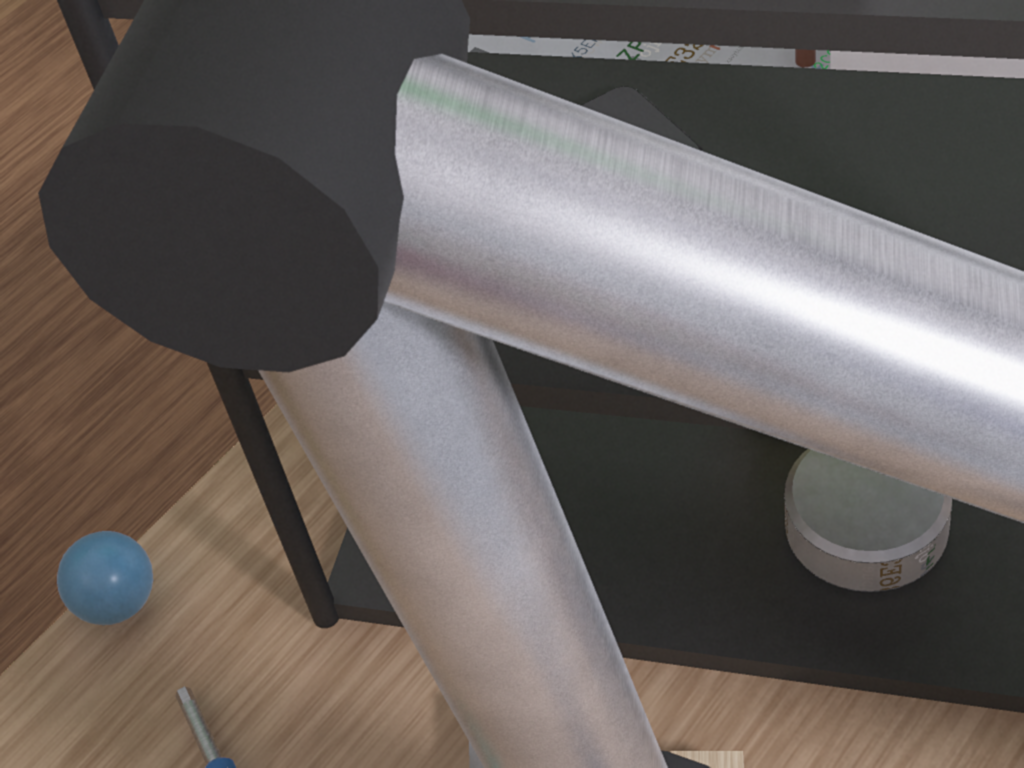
Any idea how wide the ball is? Give it in millimetres. Reply in plain English.
The ball is approximately 50 mm in width.
Please determine how far apart the can at (862,524) and the ball at (105,578) are. Give it in millimetres. Reply in plain English.
From the can at (862,524) to the ball at (105,578) it is 401 mm.
I want to know how far the can is from the camera. Give it in millimetres. Reply in plain English.
The estimated depth of the can from the camera is 864 mm.
What is the depth value of the ball? Give it in millimetres. Reply in plain English.
The ball lies at roughly 912 mm from the camera.
